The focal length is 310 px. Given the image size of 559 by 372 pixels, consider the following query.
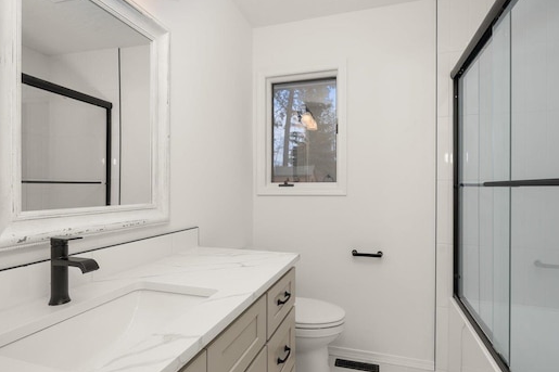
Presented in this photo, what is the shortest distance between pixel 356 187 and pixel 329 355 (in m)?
1.21

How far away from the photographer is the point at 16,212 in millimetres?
823

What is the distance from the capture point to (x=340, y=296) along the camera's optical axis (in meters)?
2.19

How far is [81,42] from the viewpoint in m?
1.04

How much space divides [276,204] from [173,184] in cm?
101

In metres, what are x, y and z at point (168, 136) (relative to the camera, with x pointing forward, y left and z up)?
(1.41, 0.50, 0.22)

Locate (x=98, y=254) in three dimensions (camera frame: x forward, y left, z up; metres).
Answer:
(1.05, 0.60, -0.23)

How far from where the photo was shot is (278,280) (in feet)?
3.76

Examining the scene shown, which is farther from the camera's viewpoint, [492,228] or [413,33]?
[413,33]

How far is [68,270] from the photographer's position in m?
0.94

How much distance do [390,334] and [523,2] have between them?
1941 mm

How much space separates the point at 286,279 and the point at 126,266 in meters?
0.60

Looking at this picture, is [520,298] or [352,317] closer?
[520,298]

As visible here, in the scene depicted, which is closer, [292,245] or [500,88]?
[500,88]

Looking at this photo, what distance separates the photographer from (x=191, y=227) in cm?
158

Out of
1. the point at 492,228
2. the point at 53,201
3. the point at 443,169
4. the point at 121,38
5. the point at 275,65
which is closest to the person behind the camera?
the point at 53,201

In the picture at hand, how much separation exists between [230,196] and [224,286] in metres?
1.13

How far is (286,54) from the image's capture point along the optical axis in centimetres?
235

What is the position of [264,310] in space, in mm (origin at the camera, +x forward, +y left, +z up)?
(1009, 49, -409)

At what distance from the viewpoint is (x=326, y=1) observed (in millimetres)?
2073

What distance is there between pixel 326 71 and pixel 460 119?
37.8 inches

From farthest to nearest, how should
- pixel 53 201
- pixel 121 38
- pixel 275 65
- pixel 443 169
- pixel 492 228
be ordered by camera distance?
pixel 275 65, pixel 443 169, pixel 492 228, pixel 121 38, pixel 53 201

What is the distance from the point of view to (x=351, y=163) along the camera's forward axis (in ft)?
7.19
